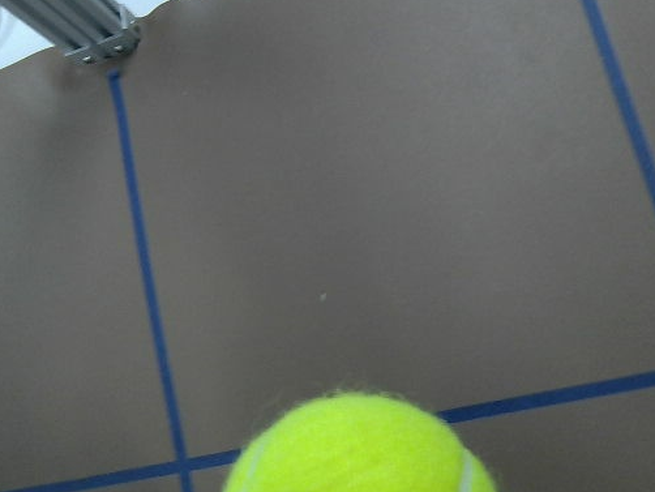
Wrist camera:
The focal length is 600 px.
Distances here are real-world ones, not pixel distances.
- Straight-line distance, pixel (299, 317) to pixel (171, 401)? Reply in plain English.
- Between pixel (299, 317) and pixel (171, 401), the distance is 12.6cm.
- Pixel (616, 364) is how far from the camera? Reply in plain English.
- Pixel (616, 364) lies at roughly 41.4cm from the camera.
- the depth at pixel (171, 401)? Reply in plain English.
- Seen from the camera, pixel (171, 401) lies at a depth of 48.2cm.
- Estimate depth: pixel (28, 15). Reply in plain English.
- The camera sees pixel (28, 15) at a depth of 48.3cm.
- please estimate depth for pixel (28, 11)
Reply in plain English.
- From the lens, pixel (28, 11) is about 48.1cm away.
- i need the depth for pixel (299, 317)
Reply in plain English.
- From the viewpoint of this photo, pixel (299, 317) is 47.0cm away.
